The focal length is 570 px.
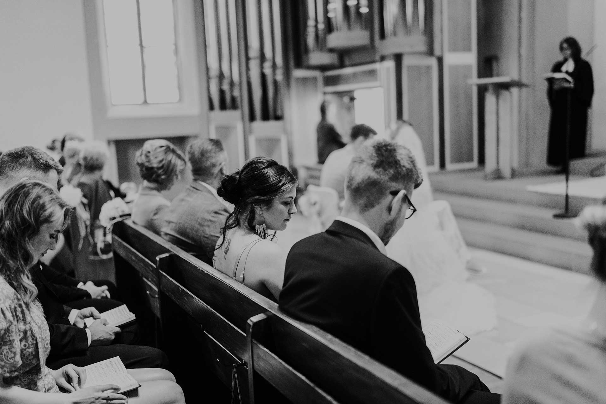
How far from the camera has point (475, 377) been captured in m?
1.94

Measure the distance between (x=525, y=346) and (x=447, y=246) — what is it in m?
3.19

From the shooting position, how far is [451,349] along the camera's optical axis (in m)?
1.92

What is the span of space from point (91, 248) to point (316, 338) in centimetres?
342

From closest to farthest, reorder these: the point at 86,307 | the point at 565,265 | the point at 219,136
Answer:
the point at 86,307 < the point at 565,265 < the point at 219,136

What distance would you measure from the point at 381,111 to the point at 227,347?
6.92m

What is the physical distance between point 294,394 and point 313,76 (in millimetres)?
9199

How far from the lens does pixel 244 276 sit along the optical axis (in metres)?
2.21

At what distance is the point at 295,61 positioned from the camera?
10188 millimetres

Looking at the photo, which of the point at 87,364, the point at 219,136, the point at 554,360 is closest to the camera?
the point at 554,360

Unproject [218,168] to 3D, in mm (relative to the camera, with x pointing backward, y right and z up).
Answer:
(-3160, -470, 189)

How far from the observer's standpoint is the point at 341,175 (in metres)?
5.12

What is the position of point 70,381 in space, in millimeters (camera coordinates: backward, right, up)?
(-2104, -865, -668)

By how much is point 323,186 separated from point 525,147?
3.46 meters

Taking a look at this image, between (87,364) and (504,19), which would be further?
(504,19)

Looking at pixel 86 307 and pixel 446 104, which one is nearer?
pixel 86 307

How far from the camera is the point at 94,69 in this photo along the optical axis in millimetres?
10320

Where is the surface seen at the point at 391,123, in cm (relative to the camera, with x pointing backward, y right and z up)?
(-816, 128, 113)

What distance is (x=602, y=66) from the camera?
7.75 metres

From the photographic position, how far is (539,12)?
7164 mm

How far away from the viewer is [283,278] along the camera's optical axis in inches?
80.1

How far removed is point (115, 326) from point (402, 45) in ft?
20.6

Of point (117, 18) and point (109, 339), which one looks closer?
point (109, 339)
